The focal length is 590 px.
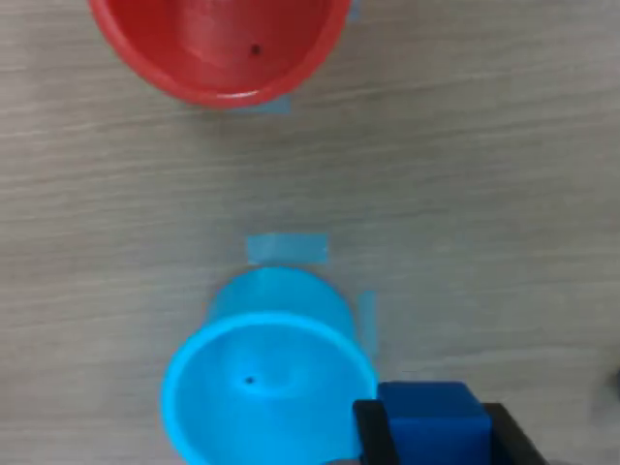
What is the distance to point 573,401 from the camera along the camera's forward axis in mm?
351

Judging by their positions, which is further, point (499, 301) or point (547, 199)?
point (499, 301)

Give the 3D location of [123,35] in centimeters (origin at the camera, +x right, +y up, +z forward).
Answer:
(-6.7, 7.2, 21.6)

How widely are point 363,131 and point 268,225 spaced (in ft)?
0.231

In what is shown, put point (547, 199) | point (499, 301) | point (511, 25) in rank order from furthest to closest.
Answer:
point (499, 301)
point (547, 199)
point (511, 25)

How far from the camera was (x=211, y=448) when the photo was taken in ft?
0.938

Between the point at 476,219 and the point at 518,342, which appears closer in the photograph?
the point at 476,219

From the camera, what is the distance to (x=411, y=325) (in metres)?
0.336

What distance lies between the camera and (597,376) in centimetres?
34.5

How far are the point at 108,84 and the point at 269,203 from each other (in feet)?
0.324

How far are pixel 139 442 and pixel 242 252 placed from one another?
0.465ft

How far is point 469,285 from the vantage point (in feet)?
1.073

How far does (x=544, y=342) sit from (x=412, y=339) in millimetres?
75

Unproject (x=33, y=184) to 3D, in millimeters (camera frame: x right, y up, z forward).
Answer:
(-143, 26, 311)

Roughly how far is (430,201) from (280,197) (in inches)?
3.11

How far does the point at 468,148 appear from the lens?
301mm

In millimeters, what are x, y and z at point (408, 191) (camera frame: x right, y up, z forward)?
(52, 23, 309)

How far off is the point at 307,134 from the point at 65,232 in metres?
0.140

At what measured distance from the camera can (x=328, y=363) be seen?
333 millimetres

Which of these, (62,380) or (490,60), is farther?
(62,380)

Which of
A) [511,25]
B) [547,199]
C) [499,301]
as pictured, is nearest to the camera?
[511,25]

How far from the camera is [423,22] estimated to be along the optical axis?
282 mm

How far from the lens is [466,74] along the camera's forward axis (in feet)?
0.948
